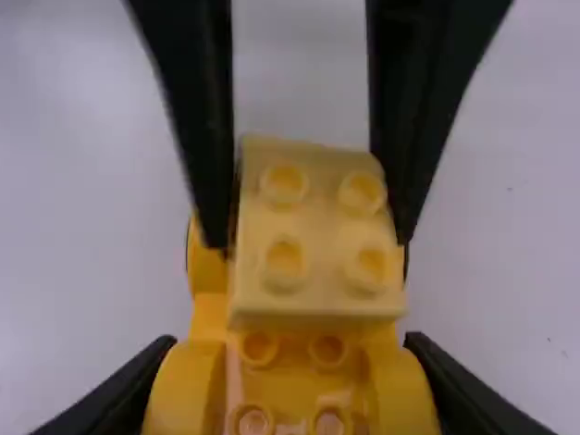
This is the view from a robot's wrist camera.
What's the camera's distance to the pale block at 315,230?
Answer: 77 mm.
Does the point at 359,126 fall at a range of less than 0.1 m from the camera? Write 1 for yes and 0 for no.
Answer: 0
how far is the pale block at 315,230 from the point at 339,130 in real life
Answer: 100 mm.
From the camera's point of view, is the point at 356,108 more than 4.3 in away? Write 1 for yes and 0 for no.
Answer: 1
